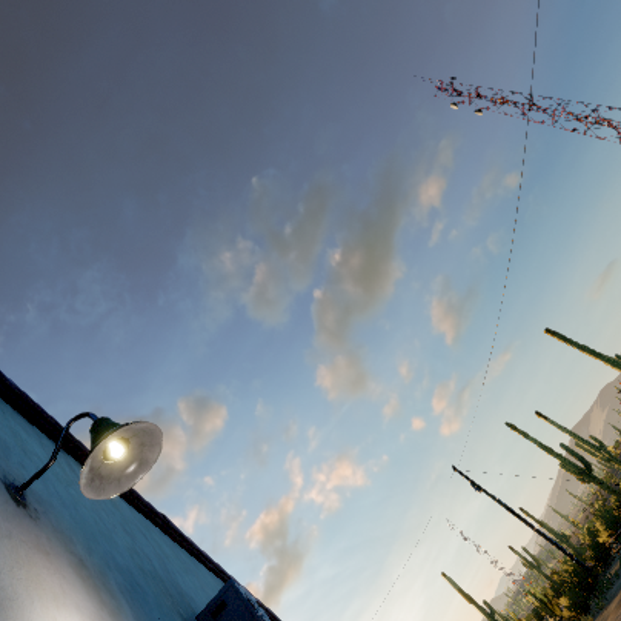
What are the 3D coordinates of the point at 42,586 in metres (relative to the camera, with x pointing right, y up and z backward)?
(-1.14, -1.12, -2.09)

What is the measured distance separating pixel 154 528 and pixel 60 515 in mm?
2978

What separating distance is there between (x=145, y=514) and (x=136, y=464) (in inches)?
130

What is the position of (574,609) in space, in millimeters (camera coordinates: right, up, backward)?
(12515, -14385, -29415)

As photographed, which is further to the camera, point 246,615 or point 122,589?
point 246,615

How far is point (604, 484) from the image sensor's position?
39859 millimetres

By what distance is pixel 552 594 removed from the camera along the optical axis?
78.5 metres

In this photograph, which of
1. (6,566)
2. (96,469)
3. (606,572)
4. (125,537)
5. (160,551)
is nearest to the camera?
(6,566)

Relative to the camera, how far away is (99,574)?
9.39ft

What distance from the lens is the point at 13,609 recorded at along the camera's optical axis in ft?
5.75

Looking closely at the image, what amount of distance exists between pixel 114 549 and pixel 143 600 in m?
0.39

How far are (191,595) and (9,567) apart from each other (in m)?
3.37

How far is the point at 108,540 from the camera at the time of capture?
353cm

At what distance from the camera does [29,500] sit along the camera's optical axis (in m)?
2.62

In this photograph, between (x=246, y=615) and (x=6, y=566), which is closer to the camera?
(x=6, y=566)

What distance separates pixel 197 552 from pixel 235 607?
320 cm

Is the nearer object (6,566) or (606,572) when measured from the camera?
(6,566)

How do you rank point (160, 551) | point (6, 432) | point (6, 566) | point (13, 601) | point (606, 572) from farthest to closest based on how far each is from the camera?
point (606, 572) → point (160, 551) → point (6, 432) → point (6, 566) → point (13, 601)

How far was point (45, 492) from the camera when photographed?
9.67ft

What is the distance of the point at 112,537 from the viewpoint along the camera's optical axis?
371 cm

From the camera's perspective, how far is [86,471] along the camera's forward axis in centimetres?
240

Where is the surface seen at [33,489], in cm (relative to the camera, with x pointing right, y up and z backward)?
(-161, -100, -278)

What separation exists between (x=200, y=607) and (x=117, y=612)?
2433mm
